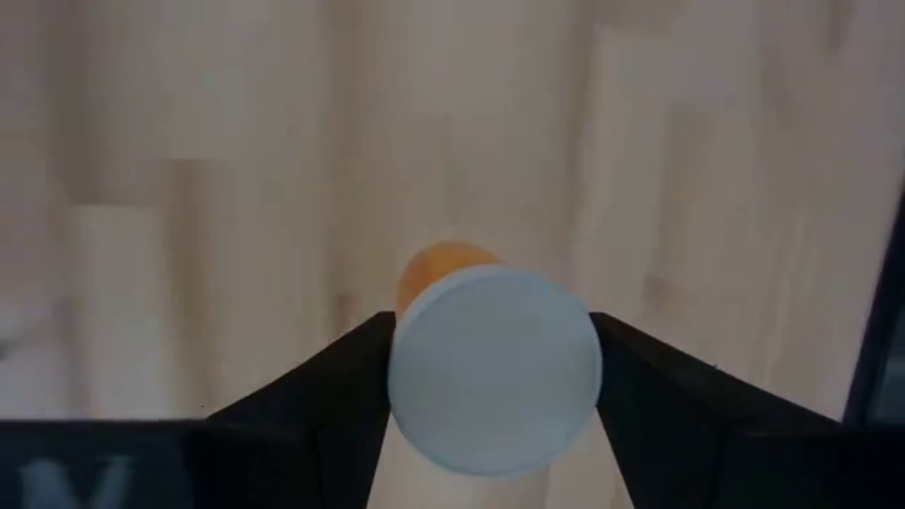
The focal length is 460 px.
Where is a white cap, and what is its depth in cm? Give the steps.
Position in the image: (495, 359)
Endpoints: (389, 371), (601, 371)
Apparent size = 601 − 389 = 212 px
Actual size ≈ 4.3 cm
Depth = focal length × actual size ÷ apparent size = 460 × 4.3 ÷ 212 = 9.3 cm
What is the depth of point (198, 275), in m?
0.251
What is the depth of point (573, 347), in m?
0.092
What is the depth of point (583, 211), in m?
0.260
